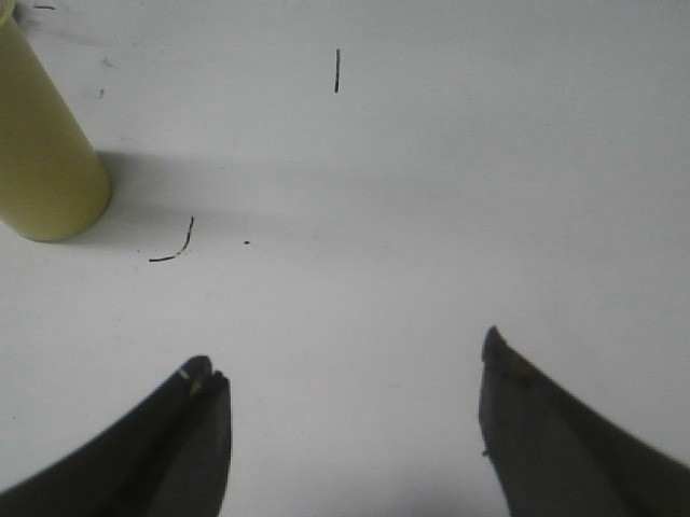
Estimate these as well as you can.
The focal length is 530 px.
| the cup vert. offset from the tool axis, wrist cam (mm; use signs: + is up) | 2 |
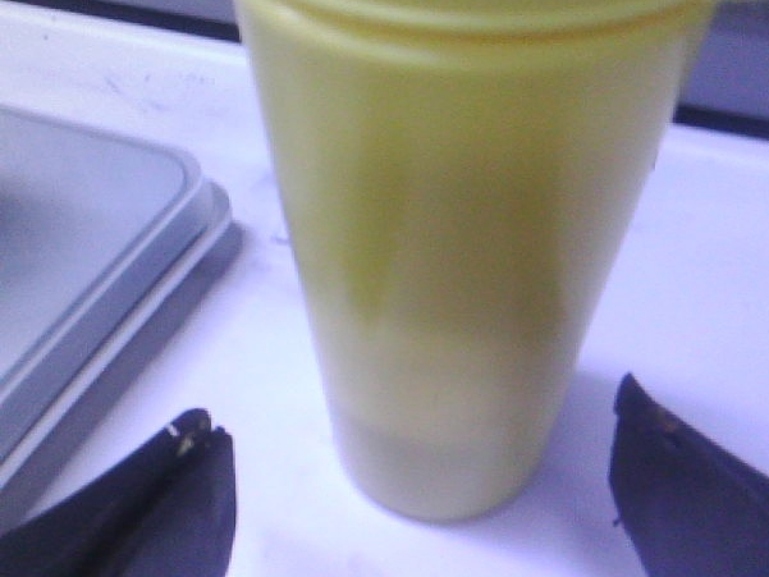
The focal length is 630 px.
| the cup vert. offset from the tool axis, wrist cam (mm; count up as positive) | 61 |
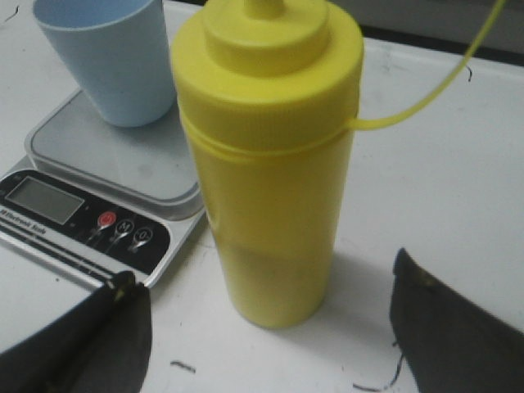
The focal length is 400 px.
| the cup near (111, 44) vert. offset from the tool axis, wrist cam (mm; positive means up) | 66 |
